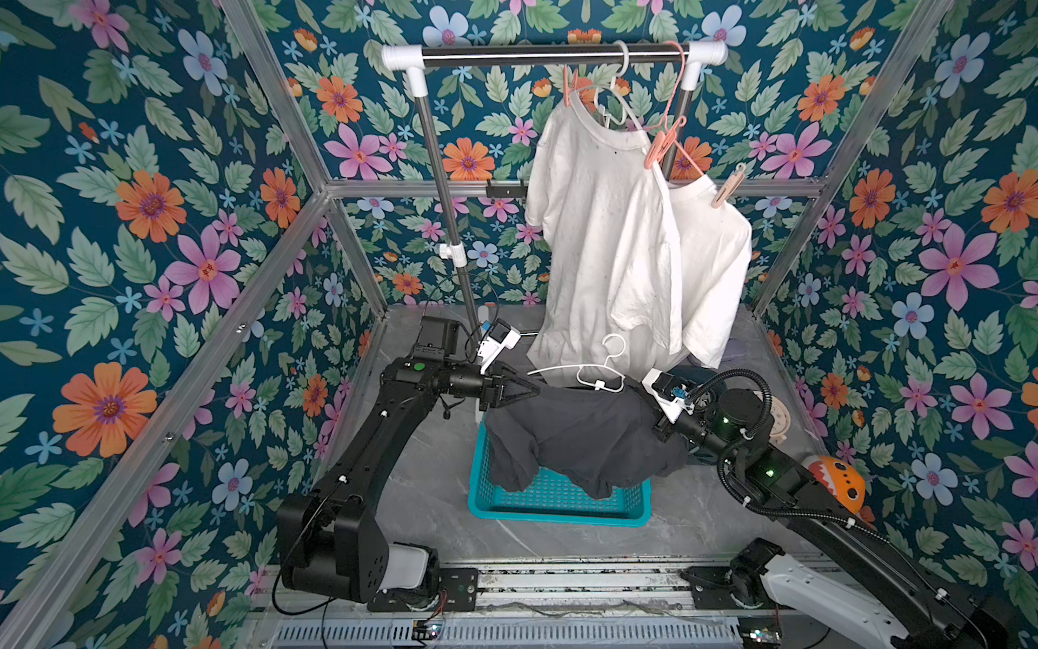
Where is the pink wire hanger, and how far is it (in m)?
(674, 127), 0.536 m
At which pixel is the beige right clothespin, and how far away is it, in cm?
(736, 178), 56.8 cm
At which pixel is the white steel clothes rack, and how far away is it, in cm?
(452, 255), 77.8 cm
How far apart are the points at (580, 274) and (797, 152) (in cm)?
58.2
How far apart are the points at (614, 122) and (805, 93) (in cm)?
49.7
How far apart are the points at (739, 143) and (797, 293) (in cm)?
45.3
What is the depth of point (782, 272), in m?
1.131
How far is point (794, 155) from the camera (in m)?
0.908
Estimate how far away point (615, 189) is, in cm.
66.3
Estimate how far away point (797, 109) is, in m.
0.831
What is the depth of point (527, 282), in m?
1.199
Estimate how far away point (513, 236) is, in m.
1.075
